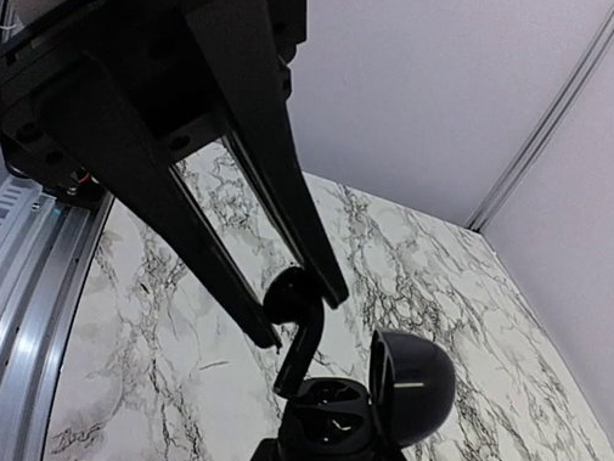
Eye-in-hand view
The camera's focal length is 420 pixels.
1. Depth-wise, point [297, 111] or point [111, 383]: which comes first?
point [111, 383]
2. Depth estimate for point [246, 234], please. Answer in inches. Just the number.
19.5
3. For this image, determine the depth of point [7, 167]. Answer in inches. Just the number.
15.1
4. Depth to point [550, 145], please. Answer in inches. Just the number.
30.9
